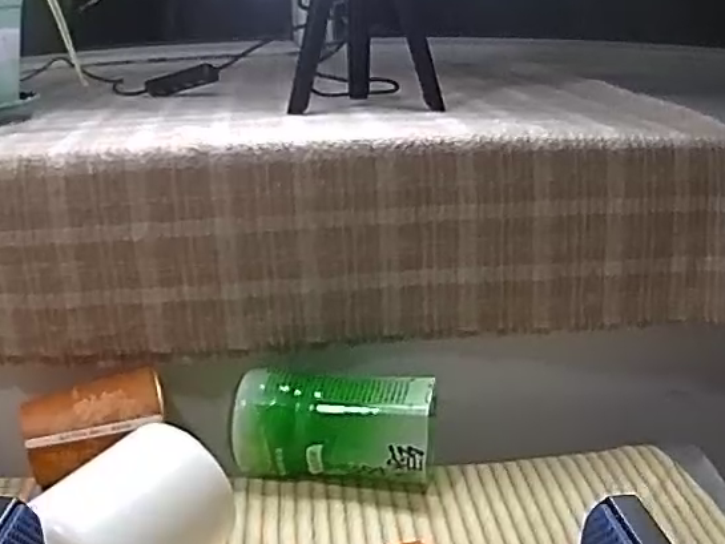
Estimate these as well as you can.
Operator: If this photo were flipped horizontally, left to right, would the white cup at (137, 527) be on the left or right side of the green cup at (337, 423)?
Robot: right
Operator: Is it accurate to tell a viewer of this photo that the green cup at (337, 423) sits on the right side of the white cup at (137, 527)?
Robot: yes
